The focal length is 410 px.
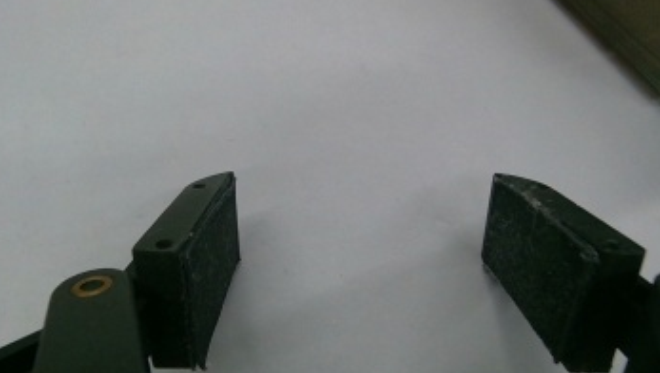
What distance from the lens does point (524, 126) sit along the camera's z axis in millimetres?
127

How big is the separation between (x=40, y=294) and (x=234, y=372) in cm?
5.2

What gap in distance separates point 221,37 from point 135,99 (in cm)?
3.7

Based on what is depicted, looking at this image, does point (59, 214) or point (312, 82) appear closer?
point (59, 214)

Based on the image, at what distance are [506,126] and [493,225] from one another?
4.8 centimetres

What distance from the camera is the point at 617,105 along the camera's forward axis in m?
0.130

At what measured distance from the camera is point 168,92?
5.25 inches

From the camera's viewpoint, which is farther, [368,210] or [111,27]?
[111,27]

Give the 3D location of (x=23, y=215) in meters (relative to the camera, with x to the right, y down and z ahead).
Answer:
(-0.084, 0.008, 0.111)

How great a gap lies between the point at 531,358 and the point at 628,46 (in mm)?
103

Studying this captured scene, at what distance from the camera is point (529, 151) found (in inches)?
4.83

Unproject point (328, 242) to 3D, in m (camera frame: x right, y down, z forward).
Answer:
(-0.001, 0.015, 0.108)

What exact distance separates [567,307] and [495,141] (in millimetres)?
68

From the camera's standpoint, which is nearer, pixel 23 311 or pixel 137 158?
pixel 23 311

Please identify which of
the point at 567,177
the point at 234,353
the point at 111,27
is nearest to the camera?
the point at 234,353

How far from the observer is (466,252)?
107 mm

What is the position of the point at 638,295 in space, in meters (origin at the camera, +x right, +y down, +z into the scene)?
(0.046, 0.016, 0.062)

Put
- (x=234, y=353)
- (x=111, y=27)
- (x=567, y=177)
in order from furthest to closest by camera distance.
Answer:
(x=111, y=27) → (x=567, y=177) → (x=234, y=353)

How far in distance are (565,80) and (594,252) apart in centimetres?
9.4

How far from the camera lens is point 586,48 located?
0.466 feet

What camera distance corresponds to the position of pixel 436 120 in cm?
12.8

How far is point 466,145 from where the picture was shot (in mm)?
124

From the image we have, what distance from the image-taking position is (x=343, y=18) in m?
0.151
